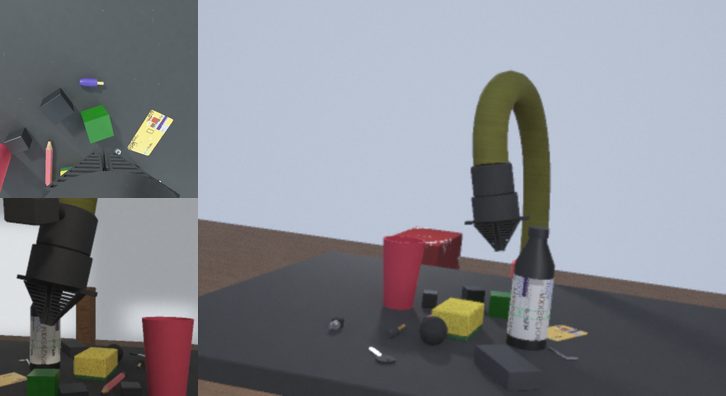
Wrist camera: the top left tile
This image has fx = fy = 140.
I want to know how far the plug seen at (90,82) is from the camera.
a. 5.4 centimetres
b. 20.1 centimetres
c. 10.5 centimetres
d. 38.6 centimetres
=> b
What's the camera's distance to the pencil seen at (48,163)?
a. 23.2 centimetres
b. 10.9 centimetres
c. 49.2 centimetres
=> a
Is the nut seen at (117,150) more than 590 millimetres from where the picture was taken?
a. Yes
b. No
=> b
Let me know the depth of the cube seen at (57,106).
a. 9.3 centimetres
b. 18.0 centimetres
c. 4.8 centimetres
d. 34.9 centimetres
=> b
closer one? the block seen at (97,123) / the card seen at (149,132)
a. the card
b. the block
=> b
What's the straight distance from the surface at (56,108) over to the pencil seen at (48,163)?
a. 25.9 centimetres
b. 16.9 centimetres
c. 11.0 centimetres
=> c
